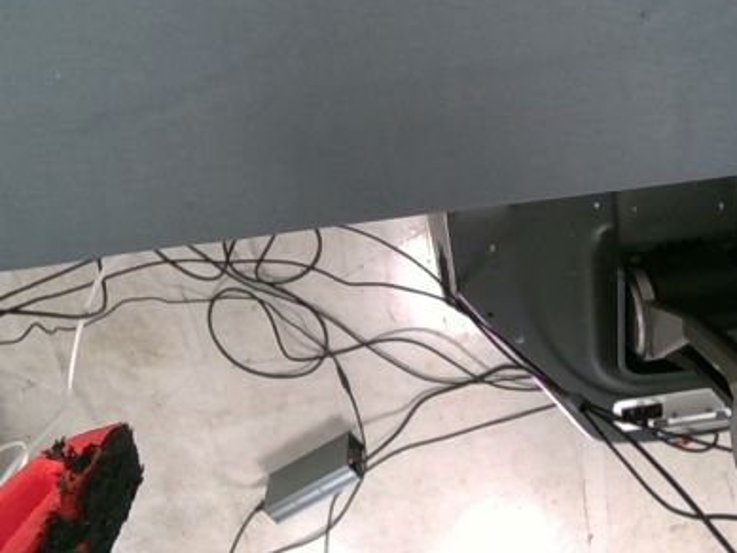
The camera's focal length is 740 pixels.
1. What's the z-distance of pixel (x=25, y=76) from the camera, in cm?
28.1 cm
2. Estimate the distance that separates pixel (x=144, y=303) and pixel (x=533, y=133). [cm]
105.7 cm
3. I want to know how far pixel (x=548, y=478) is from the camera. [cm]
138.8 cm
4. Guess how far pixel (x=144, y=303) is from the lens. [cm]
124.8 cm
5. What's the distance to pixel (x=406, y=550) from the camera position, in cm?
148.7 cm
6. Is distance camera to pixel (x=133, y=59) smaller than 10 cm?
nope
